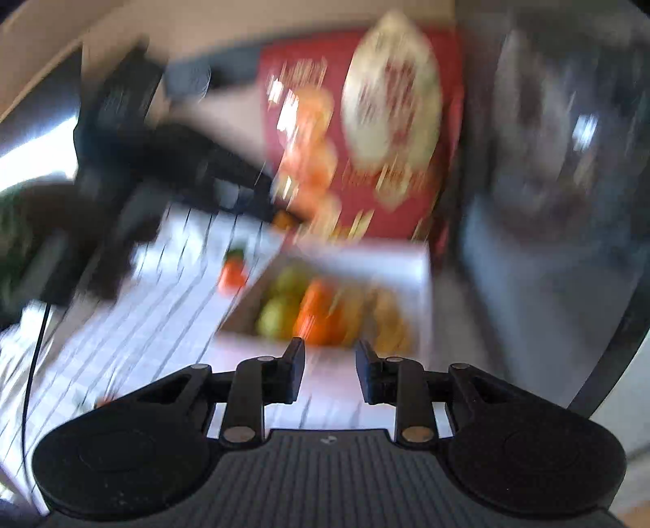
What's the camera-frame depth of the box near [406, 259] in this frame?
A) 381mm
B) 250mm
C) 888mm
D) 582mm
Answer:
A)
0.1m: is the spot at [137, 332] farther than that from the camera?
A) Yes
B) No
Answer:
A)
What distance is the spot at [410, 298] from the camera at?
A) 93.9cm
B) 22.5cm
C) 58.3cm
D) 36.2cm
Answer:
D)
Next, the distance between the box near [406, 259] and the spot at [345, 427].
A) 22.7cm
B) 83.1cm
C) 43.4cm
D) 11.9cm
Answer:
A)
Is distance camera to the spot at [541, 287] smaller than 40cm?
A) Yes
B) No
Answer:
A)
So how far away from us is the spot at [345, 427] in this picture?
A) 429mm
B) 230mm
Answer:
B)
